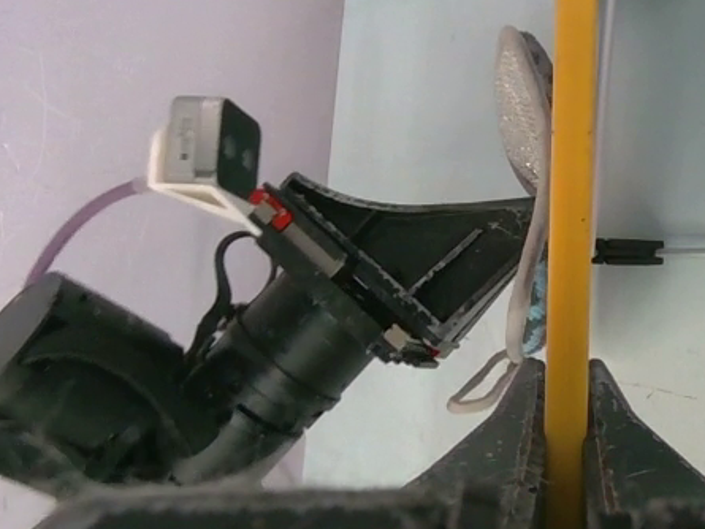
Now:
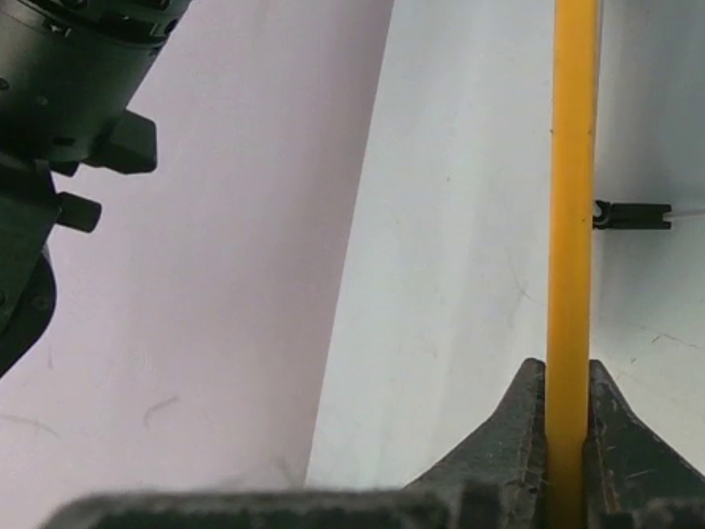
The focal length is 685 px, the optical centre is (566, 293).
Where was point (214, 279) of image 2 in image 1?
hidden
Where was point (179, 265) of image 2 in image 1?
hidden
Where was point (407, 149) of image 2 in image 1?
hidden
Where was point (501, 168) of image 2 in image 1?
hidden
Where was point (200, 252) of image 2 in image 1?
hidden
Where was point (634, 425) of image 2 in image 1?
on the gripper
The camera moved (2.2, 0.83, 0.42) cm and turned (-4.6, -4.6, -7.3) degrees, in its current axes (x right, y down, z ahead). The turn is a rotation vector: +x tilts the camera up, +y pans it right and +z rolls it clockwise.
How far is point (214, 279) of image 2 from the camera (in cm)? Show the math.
In image 1: hidden, so can't triangulate
Depth: about 63.0 cm
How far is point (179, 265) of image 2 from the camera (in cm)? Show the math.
In image 1: hidden, so can't triangulate
Depth: about 60.7 cm
